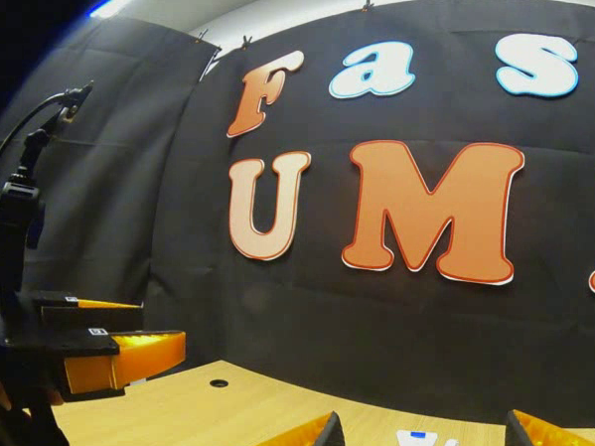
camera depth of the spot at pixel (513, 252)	47.5 cm
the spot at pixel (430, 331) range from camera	56.1 cm
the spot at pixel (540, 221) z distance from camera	44.9 cm
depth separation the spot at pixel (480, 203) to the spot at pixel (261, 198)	33.3 cm
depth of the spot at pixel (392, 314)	61.2 cm
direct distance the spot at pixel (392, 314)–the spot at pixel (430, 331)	8.9 cm
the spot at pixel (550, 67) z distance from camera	46.3 cm
